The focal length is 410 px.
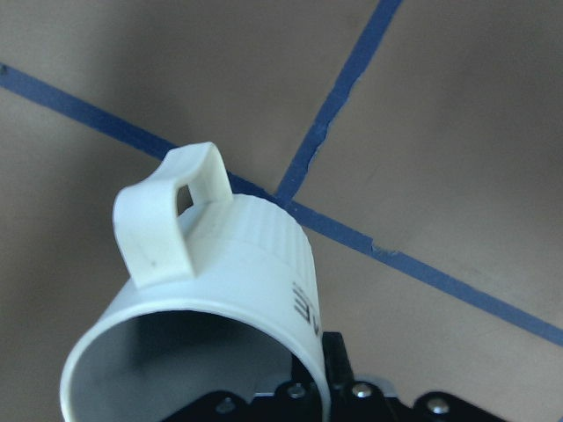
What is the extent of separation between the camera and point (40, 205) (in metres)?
0.195

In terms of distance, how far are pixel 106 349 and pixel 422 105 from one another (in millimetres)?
168

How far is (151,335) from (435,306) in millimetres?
154

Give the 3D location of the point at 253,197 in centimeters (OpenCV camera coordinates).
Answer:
(-1.4, -0.6, 18.6)

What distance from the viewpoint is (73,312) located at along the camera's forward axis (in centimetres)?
21.6

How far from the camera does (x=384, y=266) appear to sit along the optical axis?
22.1 cm

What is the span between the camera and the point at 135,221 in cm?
11.5

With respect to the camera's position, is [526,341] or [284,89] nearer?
[284,89]

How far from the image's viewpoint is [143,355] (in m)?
0.159

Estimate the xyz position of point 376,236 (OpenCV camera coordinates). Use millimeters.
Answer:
(48, 14, 214)

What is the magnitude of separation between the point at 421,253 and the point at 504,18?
119 mm

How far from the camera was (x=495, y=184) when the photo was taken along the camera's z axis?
20.9 cm

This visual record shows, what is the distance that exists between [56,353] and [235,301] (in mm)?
166

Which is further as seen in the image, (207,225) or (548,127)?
(548,127)

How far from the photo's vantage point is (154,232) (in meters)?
0.115

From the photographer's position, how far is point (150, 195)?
0.117 m

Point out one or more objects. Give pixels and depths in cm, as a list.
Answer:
- cup [203,300]: 11.0 cm
